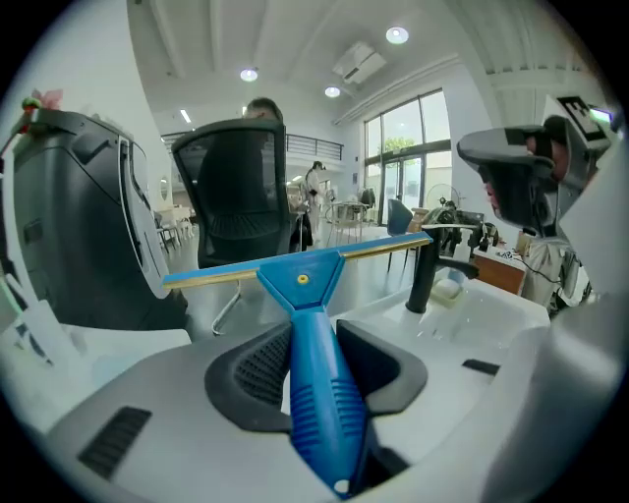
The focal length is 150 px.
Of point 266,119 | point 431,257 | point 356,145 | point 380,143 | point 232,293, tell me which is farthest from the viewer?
point 356,145

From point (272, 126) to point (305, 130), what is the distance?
21.401 ft

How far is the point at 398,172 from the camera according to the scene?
4.26m

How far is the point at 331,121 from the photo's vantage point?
537.4 centimetres

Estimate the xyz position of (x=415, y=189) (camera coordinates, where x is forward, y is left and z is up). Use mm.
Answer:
(3883, -3157, 1858)

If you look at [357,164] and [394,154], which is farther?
[357,164]

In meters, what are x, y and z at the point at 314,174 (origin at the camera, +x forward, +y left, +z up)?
(2.630, -0.040, 1.413)

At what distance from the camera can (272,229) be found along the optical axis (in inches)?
25.60

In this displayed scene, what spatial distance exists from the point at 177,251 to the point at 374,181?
6.45 m

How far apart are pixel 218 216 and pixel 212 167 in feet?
0.73

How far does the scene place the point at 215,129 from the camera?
36.7 centimetres

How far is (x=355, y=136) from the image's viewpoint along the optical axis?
206.82 inches

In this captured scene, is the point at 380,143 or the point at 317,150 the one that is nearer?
the point at 380,143

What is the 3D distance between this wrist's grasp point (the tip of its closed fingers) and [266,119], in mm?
562

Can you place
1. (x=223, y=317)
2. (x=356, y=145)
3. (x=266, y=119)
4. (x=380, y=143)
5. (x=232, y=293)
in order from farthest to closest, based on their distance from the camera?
(x=356, y=145)
(x=380, y=143)
(x=232, y=293)
(x=223, y=317)
(x=266, y=119)

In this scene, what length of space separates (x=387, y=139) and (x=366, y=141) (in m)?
1.08

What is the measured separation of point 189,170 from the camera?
0.46 m

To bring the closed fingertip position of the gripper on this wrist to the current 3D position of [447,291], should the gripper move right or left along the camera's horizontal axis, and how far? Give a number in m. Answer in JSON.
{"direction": "right", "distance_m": 0.339}

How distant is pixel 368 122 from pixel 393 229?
6074 mm

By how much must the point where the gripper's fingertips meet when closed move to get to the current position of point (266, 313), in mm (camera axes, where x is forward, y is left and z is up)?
(914, 348, -427)

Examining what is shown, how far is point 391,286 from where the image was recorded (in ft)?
4.88

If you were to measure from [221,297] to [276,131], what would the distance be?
1311 millimetres

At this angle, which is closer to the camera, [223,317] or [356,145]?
[223,317]

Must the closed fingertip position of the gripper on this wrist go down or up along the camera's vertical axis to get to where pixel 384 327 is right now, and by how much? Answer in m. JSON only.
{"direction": "down", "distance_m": 0.096}

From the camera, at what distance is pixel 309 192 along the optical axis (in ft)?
8.84

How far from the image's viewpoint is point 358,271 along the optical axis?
70.24 inches

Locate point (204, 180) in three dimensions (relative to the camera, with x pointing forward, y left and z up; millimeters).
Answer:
(497, 439, 281)
